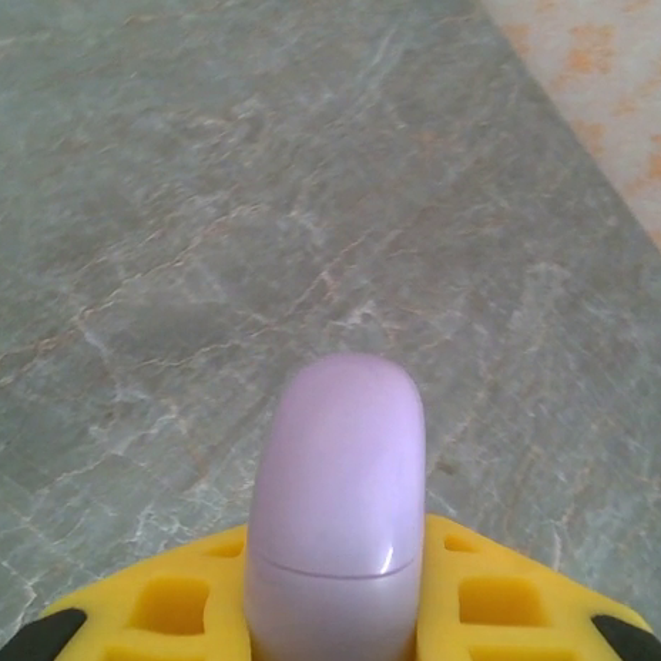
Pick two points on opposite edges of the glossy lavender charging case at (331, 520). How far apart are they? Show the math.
Actual size ~ 2.0 cm
Edges: (250, 515), (424, 526)
Apparent size = sqrt((424 - 250)**2 + (526 - 515)**2) = 174 px
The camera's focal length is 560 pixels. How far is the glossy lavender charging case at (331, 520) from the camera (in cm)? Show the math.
Depth = focal length * actual size / apparent size = 560 * 2.0 / 174 = 6.4 cm
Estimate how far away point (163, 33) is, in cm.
35.8
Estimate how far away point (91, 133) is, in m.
0.303
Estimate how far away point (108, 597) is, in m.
0.064
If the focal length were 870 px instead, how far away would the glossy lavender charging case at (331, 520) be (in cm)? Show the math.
Depth = focal length * actual size / apparent size = 870 * 2.0 / 174 = 10.0 cm
